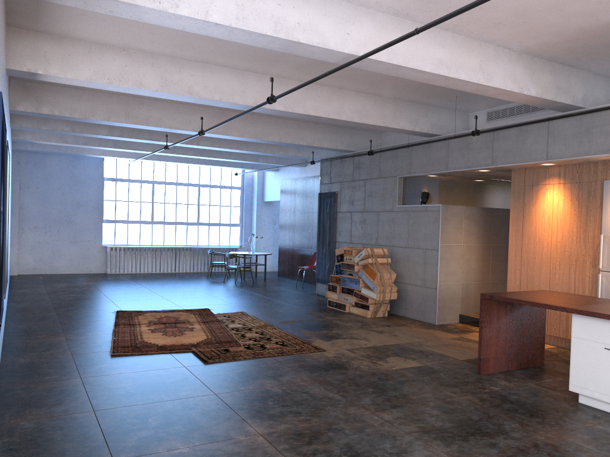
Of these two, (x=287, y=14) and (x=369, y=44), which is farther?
(x=369, y=44)

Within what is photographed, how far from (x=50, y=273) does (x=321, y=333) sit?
36.3 feet

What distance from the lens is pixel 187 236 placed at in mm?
17915

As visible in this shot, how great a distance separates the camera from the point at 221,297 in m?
12.0

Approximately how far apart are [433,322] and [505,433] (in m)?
5.05

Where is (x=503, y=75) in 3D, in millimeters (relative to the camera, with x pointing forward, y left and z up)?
(6537, -2174, 2037)

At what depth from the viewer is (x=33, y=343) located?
707 cm

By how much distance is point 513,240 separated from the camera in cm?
856

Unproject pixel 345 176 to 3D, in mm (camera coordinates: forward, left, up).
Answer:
(12053, -418, 1455)

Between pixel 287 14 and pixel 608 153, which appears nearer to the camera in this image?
pixel 287 14

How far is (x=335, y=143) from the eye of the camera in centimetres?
1201

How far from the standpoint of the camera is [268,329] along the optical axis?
8.34 m

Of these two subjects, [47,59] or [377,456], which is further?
[47,59]

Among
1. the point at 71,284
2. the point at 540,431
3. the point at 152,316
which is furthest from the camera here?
the point at 71,284

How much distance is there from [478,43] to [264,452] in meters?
5.13

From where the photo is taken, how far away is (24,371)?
19.0ft

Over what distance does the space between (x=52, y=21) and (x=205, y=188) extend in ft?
39.7

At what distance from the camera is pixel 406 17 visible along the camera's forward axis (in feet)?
18.6

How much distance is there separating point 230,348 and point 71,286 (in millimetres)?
7847

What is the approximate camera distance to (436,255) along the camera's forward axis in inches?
371

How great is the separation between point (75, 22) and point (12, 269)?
37.0ft

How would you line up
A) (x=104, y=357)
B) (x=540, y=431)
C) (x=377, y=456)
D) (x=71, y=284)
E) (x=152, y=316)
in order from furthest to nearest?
1. (x=71, y=284)
2. (x=152, y=316)
3. (x=104, y=357)
4. (x=540, y=431)
5. (x=377, y=456)

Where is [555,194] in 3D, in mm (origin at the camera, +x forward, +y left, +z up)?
(7907, -3418, 677)
